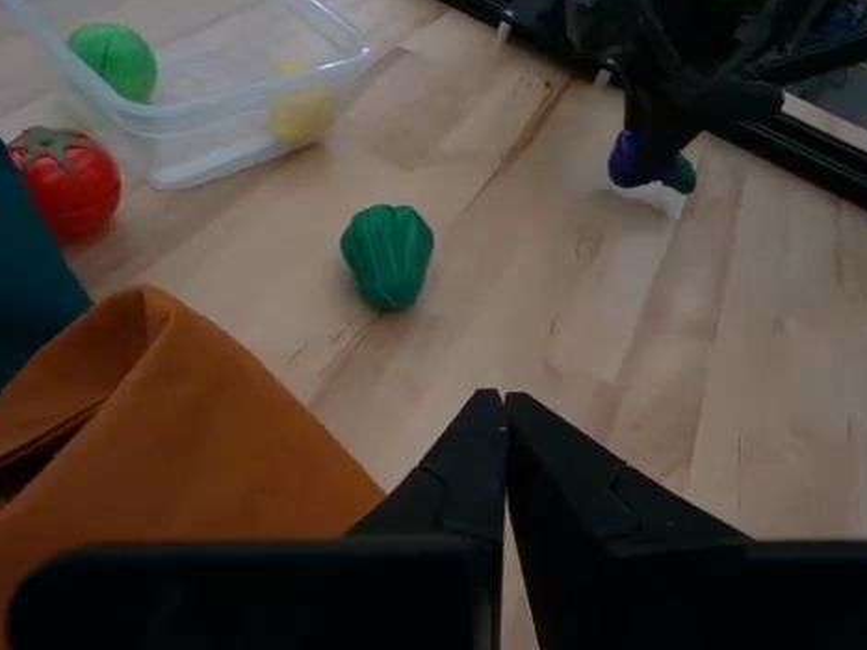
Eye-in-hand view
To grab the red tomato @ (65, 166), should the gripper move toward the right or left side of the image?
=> Left
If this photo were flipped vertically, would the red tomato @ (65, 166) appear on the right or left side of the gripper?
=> Left
